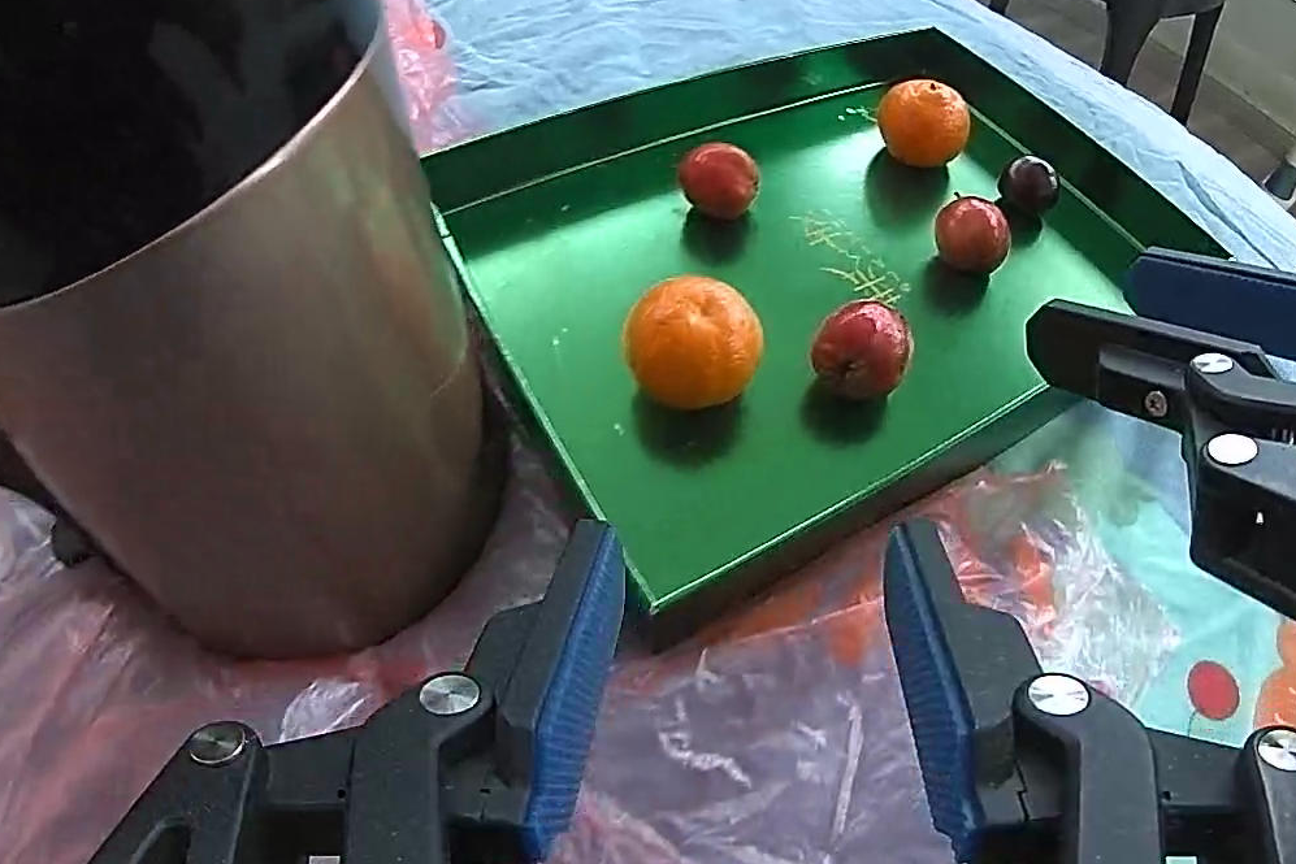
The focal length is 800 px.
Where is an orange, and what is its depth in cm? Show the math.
Position in the image: (694, 337)
Opposite edges: (631, 313), (753, 374)
Apparent size = √((753 − 631)² + (374 − 313)²) = 136 px
Physical size ≈ 4.5 cm
Depth = focal length × physical size ÷ apparent size = 800 × 4.5 ÷ 136 = 26.5 cm
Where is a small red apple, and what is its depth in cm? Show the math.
Position in the image: (861, 348)
Opposite edges: (815, 332), (907, 368)
Apparent size = √((907 − 815)² + (368 − 332)²) = 99 px
Physical size ≈ 3.5 cm
Depth = focal length × physical size ÷ apparent size = 800 × 3.5 ÷ 99 = 28.3 cm
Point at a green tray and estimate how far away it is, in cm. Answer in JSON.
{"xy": [564, 215], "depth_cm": 33.8}
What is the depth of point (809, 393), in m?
0.287
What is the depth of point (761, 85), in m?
0.389
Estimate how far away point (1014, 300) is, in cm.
33.1
